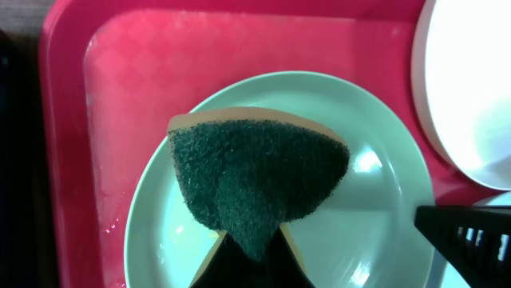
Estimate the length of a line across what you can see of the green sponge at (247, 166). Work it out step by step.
True span ≈ 4.7 cm
Endpoints: (191, 126), (312, 211)
Span in the image = √((312 - 191)² + (211 - 126)²) = 148 px
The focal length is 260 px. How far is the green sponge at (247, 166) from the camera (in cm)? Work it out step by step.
Distance = focal length × true span / span in the image = 260 × 4.7 / 148 = 8.3 cm
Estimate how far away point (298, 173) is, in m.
0.080
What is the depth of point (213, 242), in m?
0.149
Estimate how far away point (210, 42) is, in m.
0.150
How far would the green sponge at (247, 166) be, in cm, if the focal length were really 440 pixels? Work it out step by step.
Distance = focal length × true span / span in the image = 440 × 4.7 / 148 = 14.0 cm
